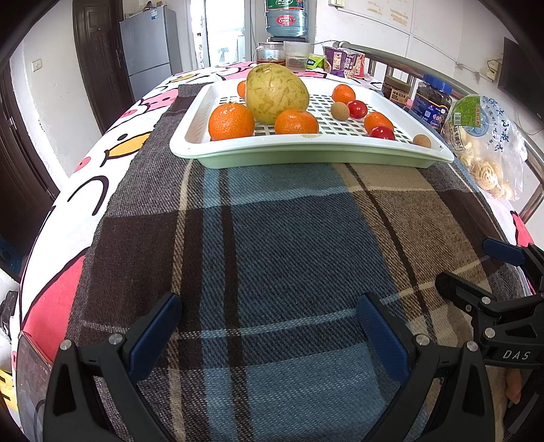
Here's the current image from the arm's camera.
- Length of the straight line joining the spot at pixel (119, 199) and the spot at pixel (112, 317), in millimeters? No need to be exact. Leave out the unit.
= 117
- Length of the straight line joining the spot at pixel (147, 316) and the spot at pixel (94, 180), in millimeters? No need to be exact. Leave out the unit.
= 235
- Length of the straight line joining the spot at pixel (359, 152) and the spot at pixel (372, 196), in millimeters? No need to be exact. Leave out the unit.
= 45
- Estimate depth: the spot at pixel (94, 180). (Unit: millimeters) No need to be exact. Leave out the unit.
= 196
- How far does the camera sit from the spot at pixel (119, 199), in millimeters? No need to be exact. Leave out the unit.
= 162
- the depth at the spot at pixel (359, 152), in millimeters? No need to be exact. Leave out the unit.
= 172
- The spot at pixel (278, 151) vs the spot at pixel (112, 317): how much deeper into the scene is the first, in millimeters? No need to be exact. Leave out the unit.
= 67
